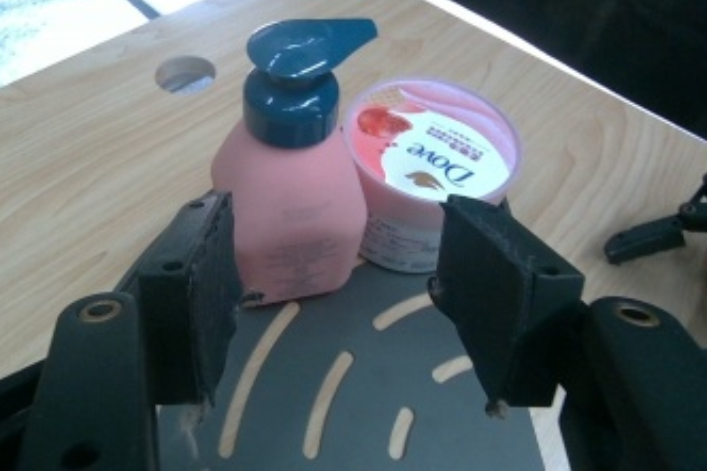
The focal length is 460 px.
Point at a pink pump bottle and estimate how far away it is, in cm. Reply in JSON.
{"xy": [284, 167], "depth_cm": 18.6}
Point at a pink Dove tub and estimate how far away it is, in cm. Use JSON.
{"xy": [433, 139], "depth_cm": 24.6}
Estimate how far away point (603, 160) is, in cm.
34.4
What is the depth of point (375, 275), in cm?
27.5
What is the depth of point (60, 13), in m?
1.482
